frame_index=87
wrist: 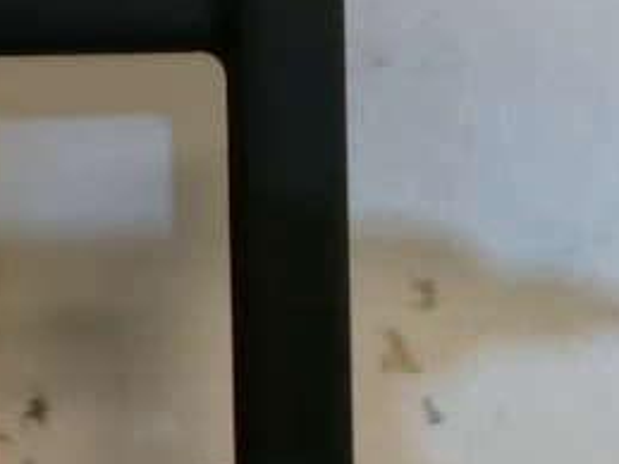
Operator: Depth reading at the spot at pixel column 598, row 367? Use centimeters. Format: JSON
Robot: {"value_cm": 24.7}
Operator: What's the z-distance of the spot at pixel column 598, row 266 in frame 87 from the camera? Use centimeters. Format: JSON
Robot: {"value_cm": 24.7}
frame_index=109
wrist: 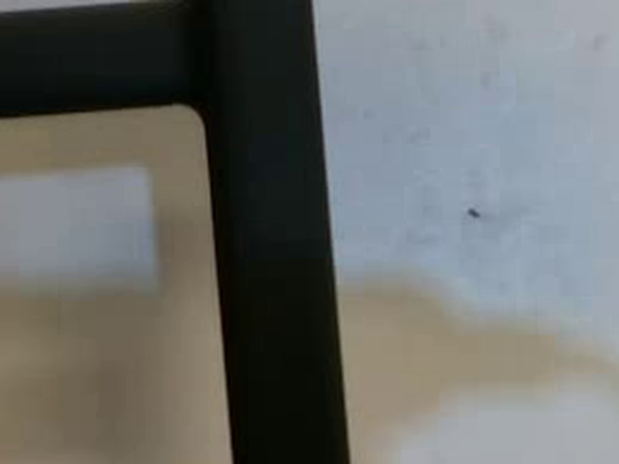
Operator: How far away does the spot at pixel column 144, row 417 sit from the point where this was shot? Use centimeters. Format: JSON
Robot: {"value_cm": 24.8}
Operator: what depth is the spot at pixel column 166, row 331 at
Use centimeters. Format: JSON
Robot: {"value_cm": 24.9}
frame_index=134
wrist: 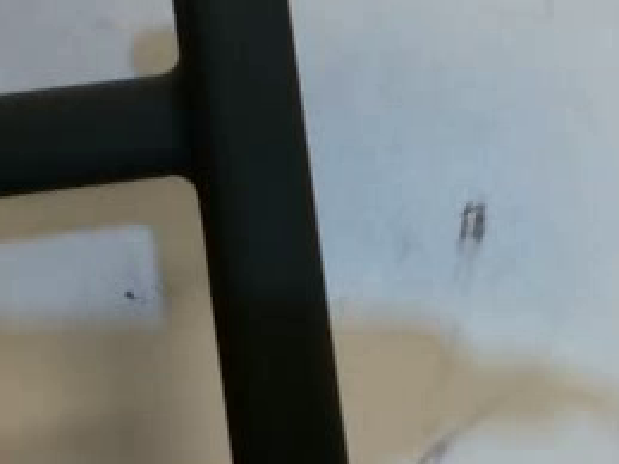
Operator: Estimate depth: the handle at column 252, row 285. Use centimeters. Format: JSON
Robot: {"value_cm": 18.2}
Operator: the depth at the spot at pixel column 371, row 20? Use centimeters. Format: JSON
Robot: {"value_cm": 26.1}
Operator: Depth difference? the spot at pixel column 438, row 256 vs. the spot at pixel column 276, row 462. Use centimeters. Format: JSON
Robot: {"value_cm": 7.9}
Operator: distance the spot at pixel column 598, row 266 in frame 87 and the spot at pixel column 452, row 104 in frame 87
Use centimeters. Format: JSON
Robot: {"value_cm": 3.7}
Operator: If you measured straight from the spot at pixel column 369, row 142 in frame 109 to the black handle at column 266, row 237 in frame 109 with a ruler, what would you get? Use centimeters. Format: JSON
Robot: {"value_cm": 8.0}
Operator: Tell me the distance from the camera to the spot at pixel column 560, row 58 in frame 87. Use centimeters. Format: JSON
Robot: {"value_cm": 24.7}
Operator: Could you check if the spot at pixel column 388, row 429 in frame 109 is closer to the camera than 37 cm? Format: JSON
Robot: {"value": true}
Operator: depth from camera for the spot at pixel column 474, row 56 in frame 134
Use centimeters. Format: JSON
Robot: {"value_cm": 26.2}
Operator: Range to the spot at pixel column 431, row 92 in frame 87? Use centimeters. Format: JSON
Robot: {"value_cm": 24.7}
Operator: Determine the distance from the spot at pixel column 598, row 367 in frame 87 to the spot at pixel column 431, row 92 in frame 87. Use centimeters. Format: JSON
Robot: {"value_cm": 5.5}
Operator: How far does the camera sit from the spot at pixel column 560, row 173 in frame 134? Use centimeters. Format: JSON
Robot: {"value_cm": 26.2}
